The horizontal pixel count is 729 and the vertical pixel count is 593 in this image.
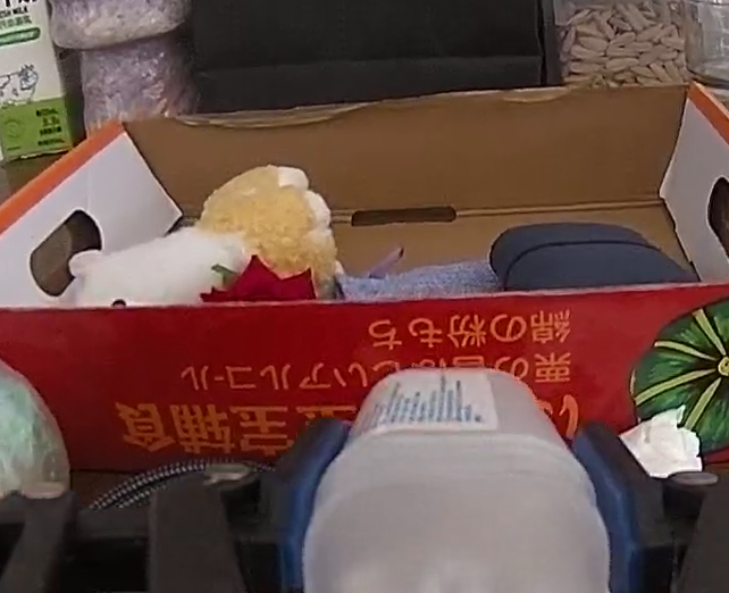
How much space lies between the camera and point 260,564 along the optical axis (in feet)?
0.314

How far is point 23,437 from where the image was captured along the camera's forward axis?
25.7 centimetres

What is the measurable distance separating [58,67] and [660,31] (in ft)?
1.602

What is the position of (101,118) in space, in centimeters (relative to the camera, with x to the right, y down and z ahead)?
(-21.8, -14.2, 66.2)

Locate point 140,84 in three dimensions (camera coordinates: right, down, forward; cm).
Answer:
(-18.3, -16.6, 64.8)

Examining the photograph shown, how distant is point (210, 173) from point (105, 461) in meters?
0.229

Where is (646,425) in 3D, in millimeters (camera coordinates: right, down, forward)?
(86, 40, 247)

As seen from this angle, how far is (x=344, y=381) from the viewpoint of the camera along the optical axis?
26.1 cm

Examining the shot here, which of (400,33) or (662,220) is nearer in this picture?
(662,220)

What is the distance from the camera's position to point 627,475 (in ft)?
0.349

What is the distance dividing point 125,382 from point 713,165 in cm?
27.7

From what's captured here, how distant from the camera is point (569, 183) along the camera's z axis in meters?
0.453

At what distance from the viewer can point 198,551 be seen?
81 millimetres

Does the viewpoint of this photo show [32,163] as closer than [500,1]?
No

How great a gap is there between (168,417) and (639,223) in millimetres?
277

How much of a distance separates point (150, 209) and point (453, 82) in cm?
23.4

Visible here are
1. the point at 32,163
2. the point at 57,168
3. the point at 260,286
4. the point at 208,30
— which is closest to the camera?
the point at 260,286

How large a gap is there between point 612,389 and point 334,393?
8.6 centimetres

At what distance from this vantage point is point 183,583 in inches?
2.93

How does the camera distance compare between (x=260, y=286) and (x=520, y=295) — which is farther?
(x=260, y=286)

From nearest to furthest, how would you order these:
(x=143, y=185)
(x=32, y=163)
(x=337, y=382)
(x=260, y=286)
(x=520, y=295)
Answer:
(x=520, y=295), (x=337, y=382), (x=260, y=286), (x=143, y=185), (x=32, y=163)

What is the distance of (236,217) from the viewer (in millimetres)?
355

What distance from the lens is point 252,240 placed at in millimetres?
349
